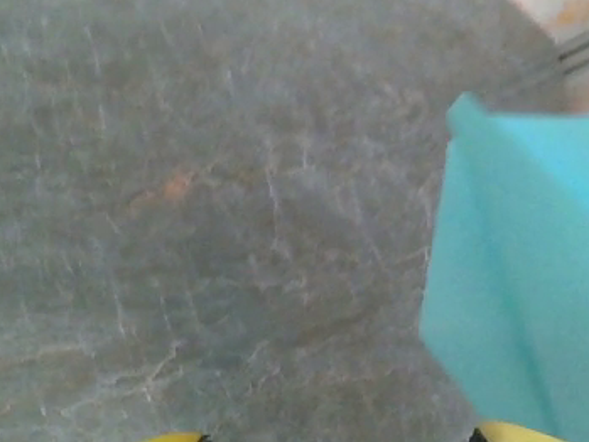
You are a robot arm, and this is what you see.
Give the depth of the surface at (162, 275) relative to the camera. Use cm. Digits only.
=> 28.6
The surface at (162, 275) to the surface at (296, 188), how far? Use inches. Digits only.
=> 4.2
